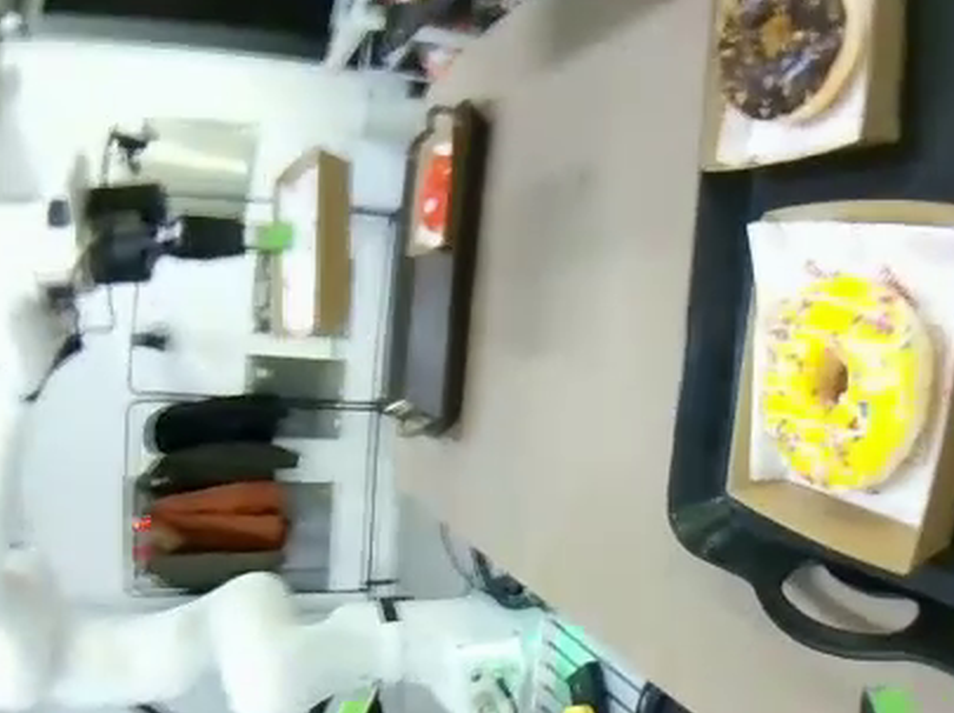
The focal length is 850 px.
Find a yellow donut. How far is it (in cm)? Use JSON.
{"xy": [846, 391], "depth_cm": 35.7}
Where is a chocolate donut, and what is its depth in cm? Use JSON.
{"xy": [787, 45], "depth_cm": 38.7}
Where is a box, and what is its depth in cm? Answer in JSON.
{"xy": [868, 537], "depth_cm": 35.1}
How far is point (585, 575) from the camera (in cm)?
65.9
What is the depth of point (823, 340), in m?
0.369
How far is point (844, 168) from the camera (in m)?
0.401
